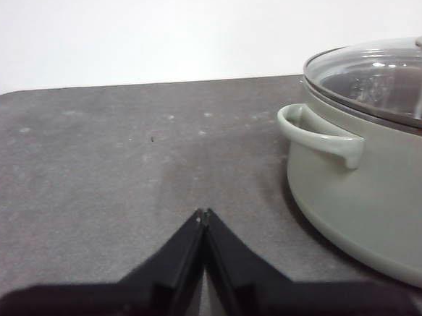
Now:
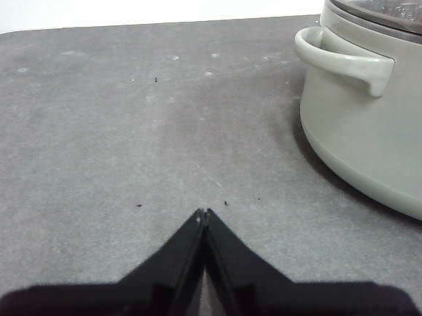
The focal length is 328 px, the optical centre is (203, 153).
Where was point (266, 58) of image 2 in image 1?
[255, 118]
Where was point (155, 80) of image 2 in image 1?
[152, 140]
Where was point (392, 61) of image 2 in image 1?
[363, 139]
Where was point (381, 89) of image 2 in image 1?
[356, 162]
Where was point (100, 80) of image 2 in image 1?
[99, 140]
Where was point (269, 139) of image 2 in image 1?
[260, 199]
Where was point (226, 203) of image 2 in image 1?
hidden
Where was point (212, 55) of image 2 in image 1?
[205, 114]
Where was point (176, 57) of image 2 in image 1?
[171, 116]
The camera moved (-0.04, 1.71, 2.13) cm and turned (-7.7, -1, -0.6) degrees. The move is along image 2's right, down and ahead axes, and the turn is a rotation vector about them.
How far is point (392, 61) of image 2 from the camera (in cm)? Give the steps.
Same point in image 1: (363, 139)
Lens distortion: small
With the camera's turn undone = (363, 139) rotated by (7.7, 1, 0.6) degrees = (373, 96)
Disparity in y = 96 − 61 = 35 px
Pixels from centre = 96 − 153 = -57 px
Depth = (focal length × move down − pixels from centre × move ahead) ÷ disparity = (328 × 1.71 − (-57) × 2.13) ÷ 35 = (560.88 − (-121.41)) ÷ 35 = 682.29 ÷ 35 = 19.5 cm
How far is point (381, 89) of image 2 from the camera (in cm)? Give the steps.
Same point in image 1: (356, 162)
Lens distortion: small
With the camera's turn undone = (356, 162) rotated by (7.7, 1, 0.6) degrees = (364, 119)
Disparity in y = 119 − 89 = 30 px
Pixels from centre = 119 − 153 = -34 px
Depth = (focal length × move down − pixels from centre × move ahead) ÷ disparity = (328 × 1.71 − (-34) × 2.13) ÷ 30 = (560.88 − (-72.42)) ÷ 30 = 633.3 ÷ 30 = 21.1 cm
